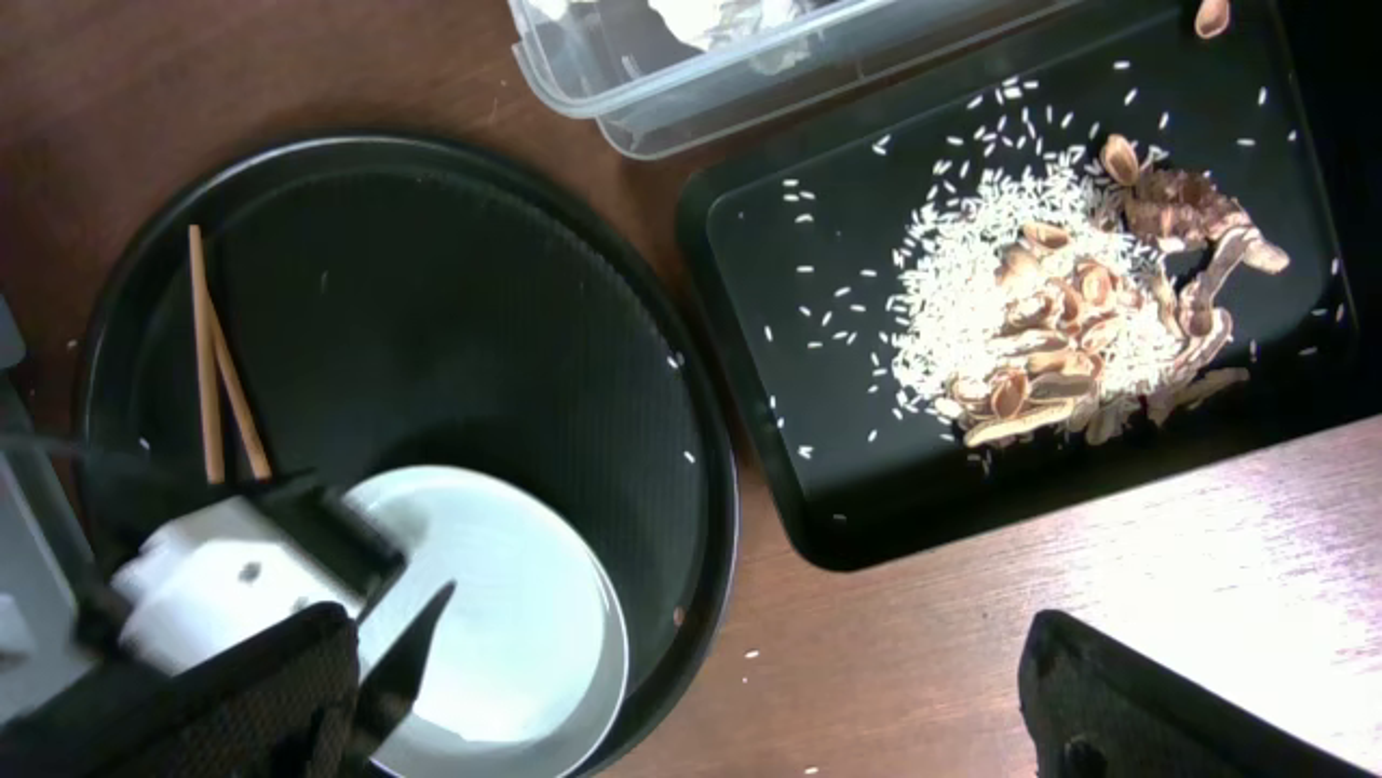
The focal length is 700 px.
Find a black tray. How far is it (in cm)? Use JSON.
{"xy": [890, 495], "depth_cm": 33.7}
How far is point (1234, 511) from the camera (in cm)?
31.6
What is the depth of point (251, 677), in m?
0.073
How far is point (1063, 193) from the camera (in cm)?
30.4
